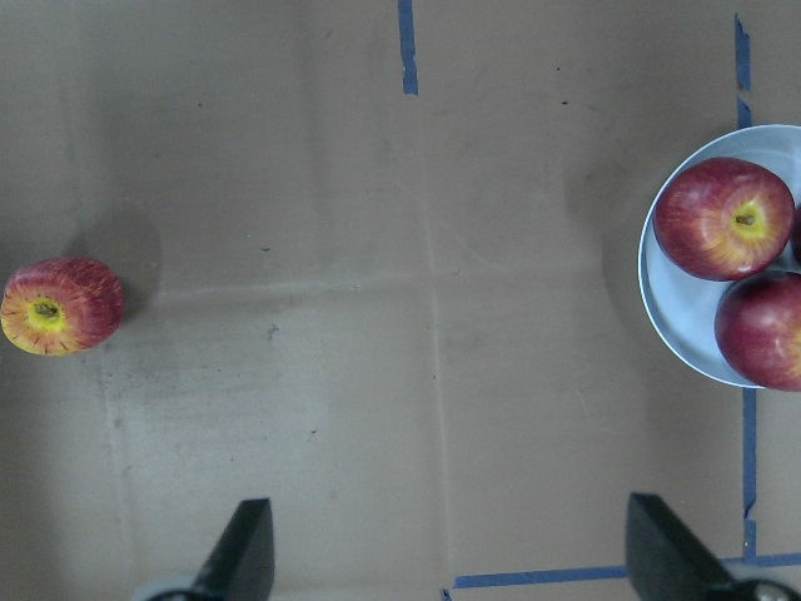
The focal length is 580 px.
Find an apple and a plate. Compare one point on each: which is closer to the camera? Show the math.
Apple: at (63, 303), depth ≈ 36.9 cm
Plate: at (680, 301), depth ≈ 41.5 cm
Depths: 36.9 < 41.5
Closer to the camera: apple
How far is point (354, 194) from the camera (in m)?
0.421
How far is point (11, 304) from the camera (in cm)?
36.6
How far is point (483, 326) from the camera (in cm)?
42.9
